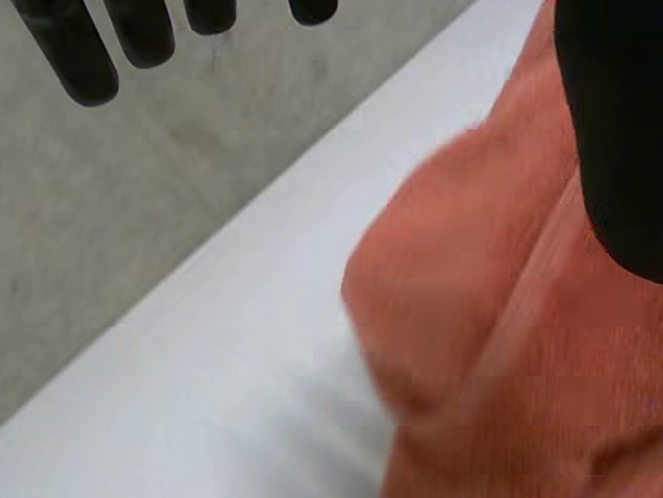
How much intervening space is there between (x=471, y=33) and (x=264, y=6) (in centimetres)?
25.5

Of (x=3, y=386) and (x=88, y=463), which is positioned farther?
(x=3, y=386)

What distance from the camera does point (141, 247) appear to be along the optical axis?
658mm

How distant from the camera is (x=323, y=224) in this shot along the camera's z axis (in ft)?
1.76

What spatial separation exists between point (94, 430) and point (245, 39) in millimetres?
446

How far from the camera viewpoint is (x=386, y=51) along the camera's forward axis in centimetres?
78.5

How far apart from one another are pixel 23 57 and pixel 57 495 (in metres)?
0.40

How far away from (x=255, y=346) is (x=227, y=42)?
0.39 meters

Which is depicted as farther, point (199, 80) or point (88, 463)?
point (199, 80)

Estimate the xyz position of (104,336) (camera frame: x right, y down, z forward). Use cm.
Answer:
(-24.1, 9.3, 64.0)

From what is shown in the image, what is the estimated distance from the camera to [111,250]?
0.64 meters

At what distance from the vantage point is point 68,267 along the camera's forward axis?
2.043 feet

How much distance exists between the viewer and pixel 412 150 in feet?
1.80

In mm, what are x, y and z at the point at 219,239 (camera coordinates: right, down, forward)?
(-125, -11, 674)

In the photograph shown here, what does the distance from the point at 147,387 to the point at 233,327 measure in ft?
0.28

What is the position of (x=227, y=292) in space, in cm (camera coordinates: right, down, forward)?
(-9.4, 3.8, 54.6)

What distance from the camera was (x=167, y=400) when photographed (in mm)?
457

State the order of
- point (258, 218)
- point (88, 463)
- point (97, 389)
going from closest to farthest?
point (88, 463) → point (97, 389) → point (258, 218)

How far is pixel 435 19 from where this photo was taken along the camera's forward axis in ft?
2.69

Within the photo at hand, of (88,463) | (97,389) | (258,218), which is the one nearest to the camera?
(88,463)

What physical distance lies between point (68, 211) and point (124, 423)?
9.96 inches

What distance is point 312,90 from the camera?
2.420ft
